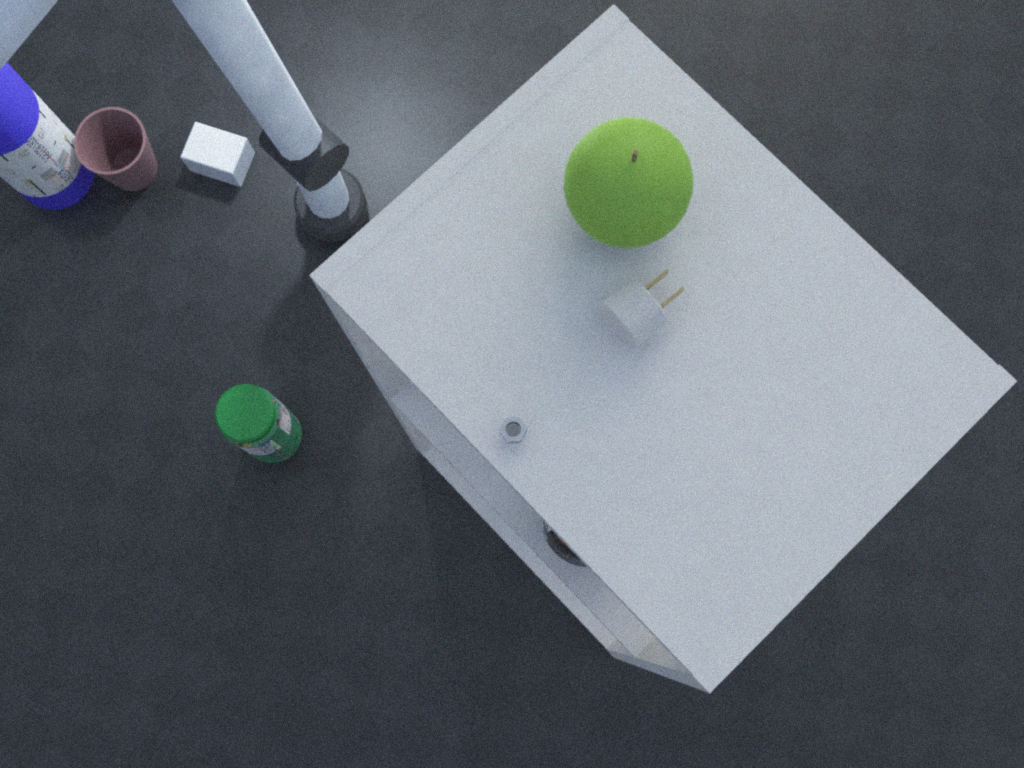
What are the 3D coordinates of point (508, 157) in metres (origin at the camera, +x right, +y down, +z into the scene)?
(-0.002, -0.126, 0.650)

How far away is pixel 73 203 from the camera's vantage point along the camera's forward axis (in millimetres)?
1326

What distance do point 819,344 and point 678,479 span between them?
0.107 meters

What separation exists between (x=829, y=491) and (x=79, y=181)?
3.257 ft

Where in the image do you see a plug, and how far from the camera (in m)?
(636, 311), 0.605 m

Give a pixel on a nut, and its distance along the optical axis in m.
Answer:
(519,424), 0.612 m

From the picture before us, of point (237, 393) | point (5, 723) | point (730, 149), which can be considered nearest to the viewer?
point (730, 149)

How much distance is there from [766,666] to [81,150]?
91.9 centimetres

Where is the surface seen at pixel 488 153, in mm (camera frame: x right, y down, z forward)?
(-13, -129, 650)

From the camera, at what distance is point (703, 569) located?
0.603 m

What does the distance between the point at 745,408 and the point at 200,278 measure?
2.778 ft

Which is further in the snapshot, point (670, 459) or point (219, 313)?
point (219, 313)

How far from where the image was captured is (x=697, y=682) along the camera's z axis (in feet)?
1.969

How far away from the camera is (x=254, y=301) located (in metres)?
1.302

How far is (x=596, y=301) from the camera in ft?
2.074

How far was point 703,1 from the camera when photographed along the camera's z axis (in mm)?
1371

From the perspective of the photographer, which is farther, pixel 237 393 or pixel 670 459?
pixel 237 393

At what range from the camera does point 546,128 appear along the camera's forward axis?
65.3 centimetres

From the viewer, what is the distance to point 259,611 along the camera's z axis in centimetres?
123.3
